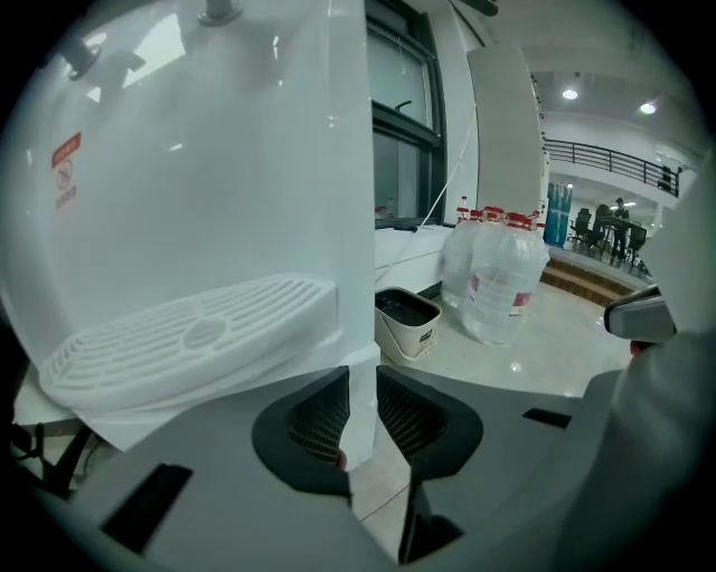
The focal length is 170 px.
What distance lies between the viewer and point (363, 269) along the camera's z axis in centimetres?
10.5

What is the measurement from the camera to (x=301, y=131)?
0.221 feet

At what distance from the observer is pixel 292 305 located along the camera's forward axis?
0.080 meters

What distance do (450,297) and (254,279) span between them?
3.042ft

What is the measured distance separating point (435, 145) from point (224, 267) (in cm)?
149.0

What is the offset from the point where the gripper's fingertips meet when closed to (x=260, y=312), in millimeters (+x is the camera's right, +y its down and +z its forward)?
(-55, -40, -36)

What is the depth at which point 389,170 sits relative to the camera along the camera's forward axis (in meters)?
1.091

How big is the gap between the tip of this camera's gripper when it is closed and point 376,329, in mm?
469

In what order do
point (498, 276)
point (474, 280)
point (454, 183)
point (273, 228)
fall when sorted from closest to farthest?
point (273, 228) → point (498, 276) → point (474, 280) → point (454, 183)

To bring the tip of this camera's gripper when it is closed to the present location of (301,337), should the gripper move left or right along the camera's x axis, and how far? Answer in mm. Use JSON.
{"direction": "left", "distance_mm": 38}

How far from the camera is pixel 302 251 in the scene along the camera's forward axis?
0.091m

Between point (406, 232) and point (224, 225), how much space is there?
2.803 ft

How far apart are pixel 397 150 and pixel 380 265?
0.993m

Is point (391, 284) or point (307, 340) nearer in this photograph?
point (307, 340)

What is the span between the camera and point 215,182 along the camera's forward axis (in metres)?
0.063

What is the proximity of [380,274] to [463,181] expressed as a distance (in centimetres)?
99.9

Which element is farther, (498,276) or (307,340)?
(498,276)

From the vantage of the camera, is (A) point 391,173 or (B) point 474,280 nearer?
(B) point 474,280

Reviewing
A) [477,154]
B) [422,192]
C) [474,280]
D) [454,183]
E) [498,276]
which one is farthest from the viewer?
[422,192]

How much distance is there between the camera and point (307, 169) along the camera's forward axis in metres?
0.076

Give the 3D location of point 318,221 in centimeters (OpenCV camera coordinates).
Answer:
(-2.2, -3.4, 8.7)

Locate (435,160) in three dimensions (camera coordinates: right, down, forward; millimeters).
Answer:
(588, -945, 1043)

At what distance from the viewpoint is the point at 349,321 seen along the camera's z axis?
110mm

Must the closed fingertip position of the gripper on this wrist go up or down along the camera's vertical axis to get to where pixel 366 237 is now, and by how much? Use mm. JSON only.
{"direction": "up", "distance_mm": 83}

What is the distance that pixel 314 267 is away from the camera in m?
0.095

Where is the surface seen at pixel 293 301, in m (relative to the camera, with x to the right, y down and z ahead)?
(-0.033, 0.008, 0.083)

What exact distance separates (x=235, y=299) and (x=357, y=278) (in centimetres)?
7.0
